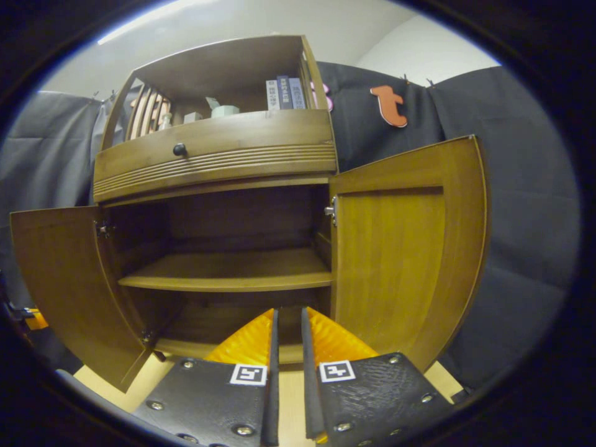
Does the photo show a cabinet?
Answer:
yep
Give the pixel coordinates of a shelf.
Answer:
(234, 273)
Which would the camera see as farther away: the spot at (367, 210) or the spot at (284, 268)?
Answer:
spot at (284, 268)
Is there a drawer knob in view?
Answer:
yep
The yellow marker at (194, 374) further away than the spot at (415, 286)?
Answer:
no yellow marker visible
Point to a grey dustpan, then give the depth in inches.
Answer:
no grey dustpan in this image
